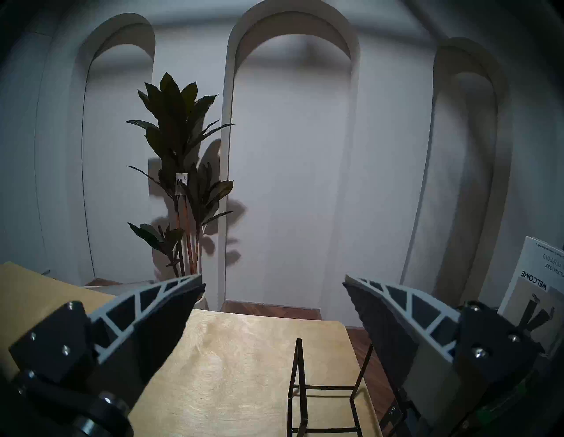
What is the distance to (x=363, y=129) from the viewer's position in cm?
124.7

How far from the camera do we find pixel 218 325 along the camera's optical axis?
47.5 centimetres

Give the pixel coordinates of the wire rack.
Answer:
[323,393]

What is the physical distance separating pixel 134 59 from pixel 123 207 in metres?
1.156

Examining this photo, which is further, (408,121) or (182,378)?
(408,121)

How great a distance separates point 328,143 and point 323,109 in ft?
0.756

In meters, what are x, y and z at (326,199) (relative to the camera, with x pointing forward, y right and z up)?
(1.532, 0.346, 0.126)

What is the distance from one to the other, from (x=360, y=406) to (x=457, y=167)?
1810 mm

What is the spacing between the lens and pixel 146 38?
130.3cm

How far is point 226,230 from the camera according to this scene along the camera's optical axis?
1633mm

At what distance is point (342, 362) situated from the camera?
1.295 ft

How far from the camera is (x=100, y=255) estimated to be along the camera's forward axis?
172.7 cm

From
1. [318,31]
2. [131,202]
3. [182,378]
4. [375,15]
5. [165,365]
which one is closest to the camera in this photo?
[182,378]

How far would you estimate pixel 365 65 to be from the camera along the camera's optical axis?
1162 mm

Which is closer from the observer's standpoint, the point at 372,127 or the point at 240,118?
the point at 372,127

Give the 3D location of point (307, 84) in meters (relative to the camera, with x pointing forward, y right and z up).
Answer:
(1.370, 0.191, 0.890)

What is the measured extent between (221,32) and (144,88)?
2.324 feet

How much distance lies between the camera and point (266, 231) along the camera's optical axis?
63.64 inches
